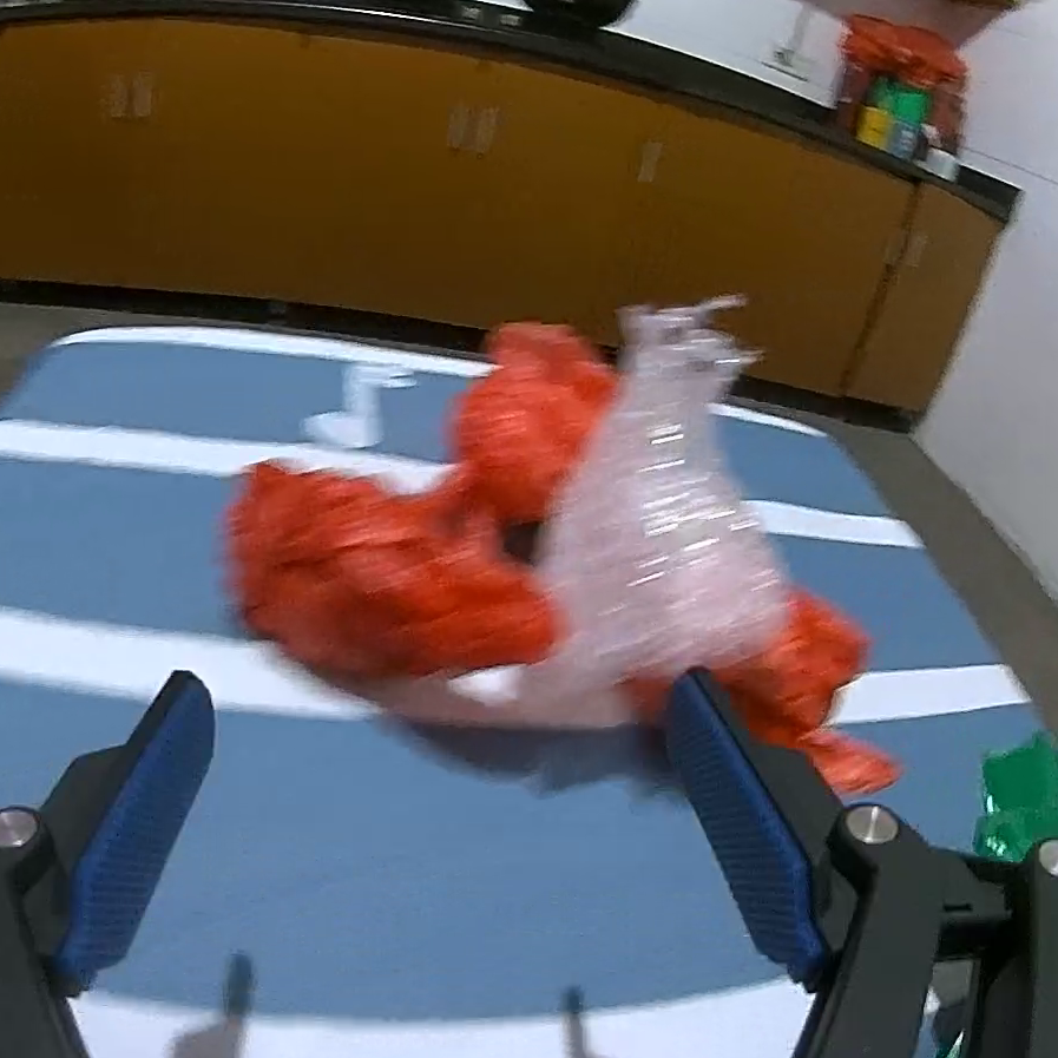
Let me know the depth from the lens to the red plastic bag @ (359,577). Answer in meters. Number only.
0.221
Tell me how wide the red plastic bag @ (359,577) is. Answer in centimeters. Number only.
6.0
